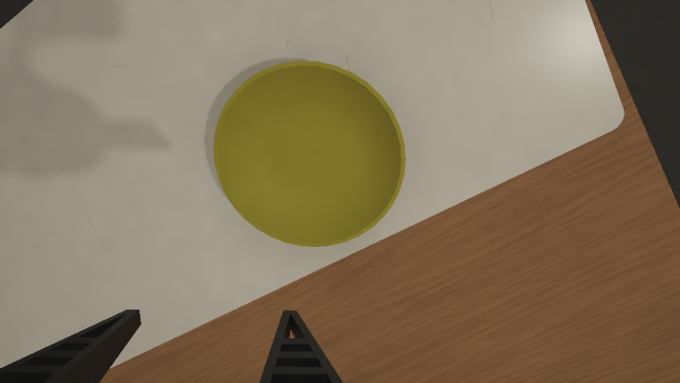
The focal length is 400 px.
distance camera to the bowl located at (309,153) (inches) = 12.2
depth to the surface at (260,300) (inches) = 14.6
more distant: the surface at (325,273) or the surface at (293,2) = surface at (325,273)
